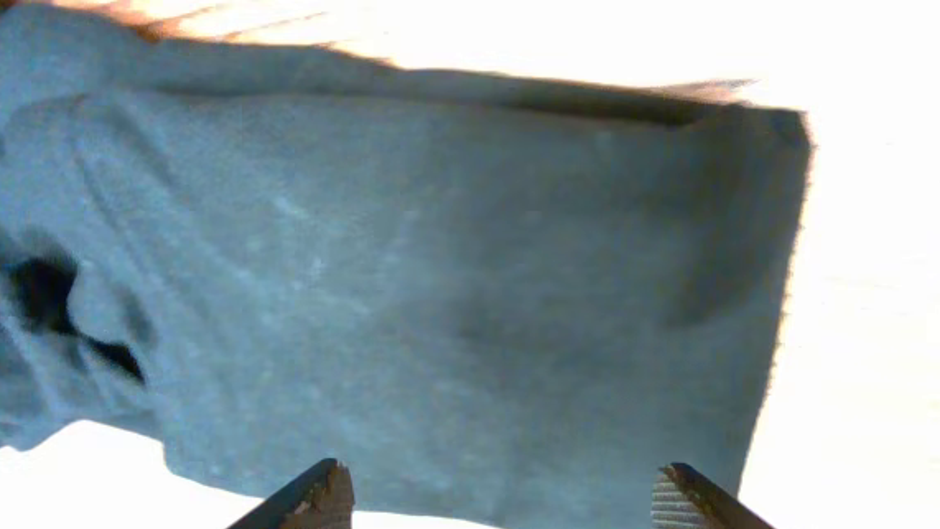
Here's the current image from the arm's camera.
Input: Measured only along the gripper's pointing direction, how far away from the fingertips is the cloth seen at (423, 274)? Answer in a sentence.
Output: In the gripper's forward direction, the gap from the tips to the cloth seen at (423, 274) measures 6.6 cm.
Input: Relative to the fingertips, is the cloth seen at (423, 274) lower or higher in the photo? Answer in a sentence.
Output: The cloth seen at (423, 274) is higher in the photo.
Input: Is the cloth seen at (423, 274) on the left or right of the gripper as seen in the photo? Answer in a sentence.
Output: Relative to my fingers, the cloth seen at (423, 274) is on my left.
